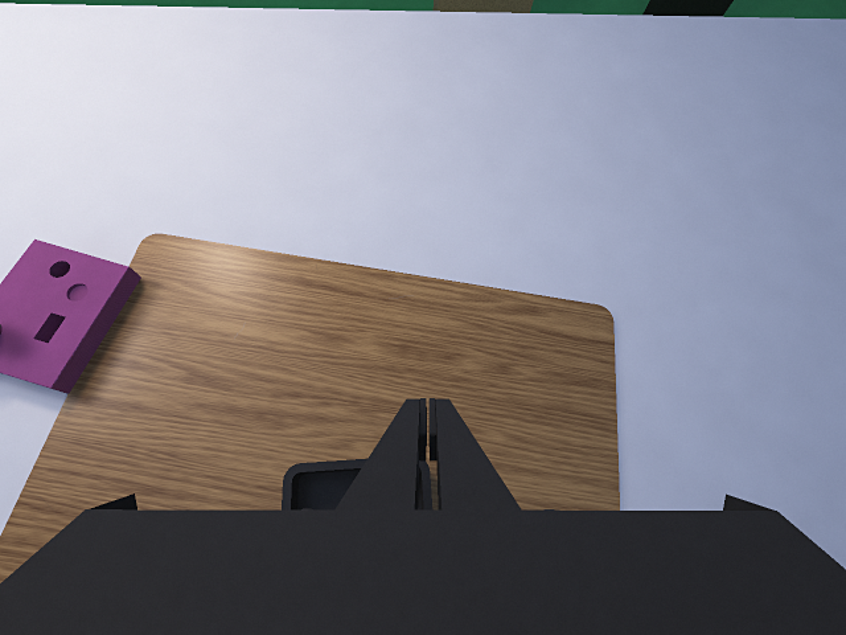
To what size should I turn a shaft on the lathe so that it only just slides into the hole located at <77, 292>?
1.6 cm.

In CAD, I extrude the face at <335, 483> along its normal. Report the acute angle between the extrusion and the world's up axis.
0°.

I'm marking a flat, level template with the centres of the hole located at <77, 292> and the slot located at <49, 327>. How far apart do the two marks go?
3.4 cm.

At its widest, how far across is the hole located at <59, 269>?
1.6 cm.

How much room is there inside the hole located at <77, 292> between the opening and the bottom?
0.4 cm.

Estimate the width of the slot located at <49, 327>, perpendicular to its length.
1.3 cm.

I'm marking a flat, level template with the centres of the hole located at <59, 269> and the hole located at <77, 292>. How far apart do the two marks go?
2.9 cm.

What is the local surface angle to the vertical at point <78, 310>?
90°.

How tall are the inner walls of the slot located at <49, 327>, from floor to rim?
1.4 cm.

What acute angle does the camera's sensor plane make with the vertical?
67°.

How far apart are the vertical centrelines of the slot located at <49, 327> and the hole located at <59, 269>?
5.4 cm.

